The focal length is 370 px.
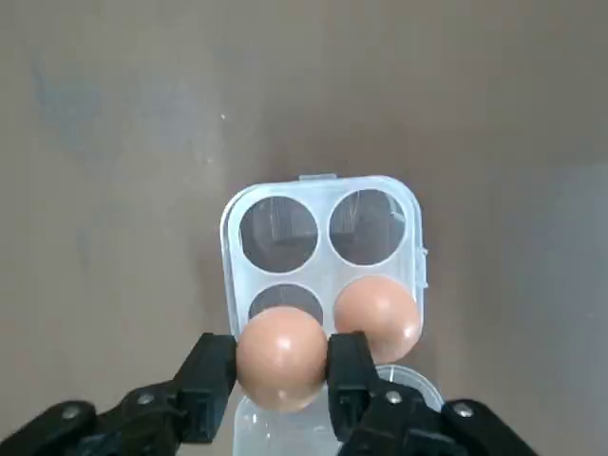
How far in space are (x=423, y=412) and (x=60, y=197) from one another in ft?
0.694

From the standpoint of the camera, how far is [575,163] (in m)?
0.223

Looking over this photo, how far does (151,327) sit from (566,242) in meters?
0.261

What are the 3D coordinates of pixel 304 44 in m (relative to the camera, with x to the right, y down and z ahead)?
(-0.001, -0.104, 0.202)

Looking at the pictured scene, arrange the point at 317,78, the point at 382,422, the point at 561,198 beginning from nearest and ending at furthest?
the point at 382,422 < the point at 317,78 < the point at 561,198

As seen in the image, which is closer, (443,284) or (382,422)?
(382,422)

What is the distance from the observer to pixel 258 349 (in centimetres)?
12.4

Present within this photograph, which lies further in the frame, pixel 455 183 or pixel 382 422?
pixel 455 183

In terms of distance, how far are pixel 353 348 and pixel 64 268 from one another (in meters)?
0.178

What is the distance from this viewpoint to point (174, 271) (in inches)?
8.42

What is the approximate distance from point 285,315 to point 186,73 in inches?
5.79

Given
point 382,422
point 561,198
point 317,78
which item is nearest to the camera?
point 382,422

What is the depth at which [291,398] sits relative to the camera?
0.123 m

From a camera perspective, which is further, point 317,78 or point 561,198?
point 561,198

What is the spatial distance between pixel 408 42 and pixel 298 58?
6.3 cm

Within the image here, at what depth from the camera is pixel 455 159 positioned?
217mm

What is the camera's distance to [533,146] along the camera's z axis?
22.0 centimetres

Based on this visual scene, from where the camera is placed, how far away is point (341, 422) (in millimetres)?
105

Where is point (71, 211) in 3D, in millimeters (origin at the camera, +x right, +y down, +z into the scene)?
(-132, -12, 205)

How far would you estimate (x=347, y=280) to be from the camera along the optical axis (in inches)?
7.60

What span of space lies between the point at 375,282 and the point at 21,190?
0.655 feet

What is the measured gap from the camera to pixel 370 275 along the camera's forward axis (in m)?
0.194

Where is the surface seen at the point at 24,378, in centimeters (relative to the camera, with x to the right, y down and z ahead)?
(-16.8, 8.7, 21.6)
